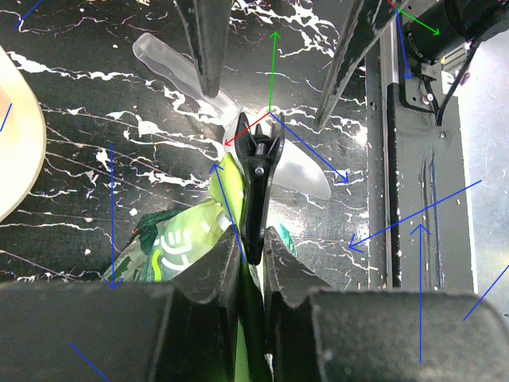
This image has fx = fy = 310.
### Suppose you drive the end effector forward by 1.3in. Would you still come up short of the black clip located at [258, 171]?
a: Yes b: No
b

